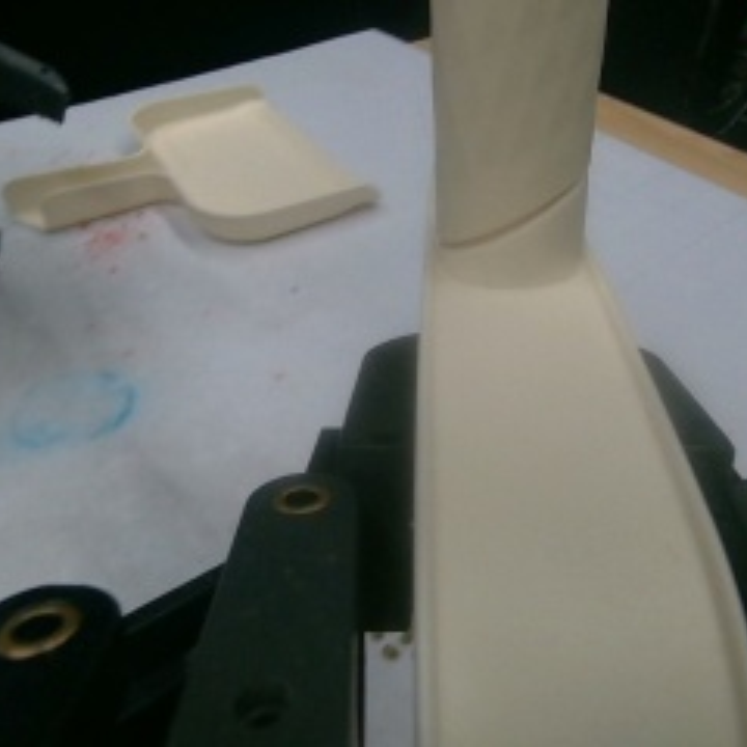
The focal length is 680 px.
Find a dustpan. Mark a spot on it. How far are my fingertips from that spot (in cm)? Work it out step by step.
Where the fingertips would meet: at (503, 412), depth ≈ 11.2 cm
Dustpan: at (228, 163), depth ≈ 43.4 cm
Ahead = object depth - fingertip depth = 43.4 - 11.2 = 32.2 cm
Right of the fingertips ≈ -15.1 cm
Down from the fingertips ≈ -14.1 cm
Straight-line distance = √(ahead² + right² + down²) = √(32.2² + (-15.1)² + (-14.1)²) = 38.3 cm
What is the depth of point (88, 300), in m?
0.334
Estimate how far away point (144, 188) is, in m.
0.388
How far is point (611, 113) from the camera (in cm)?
54.3
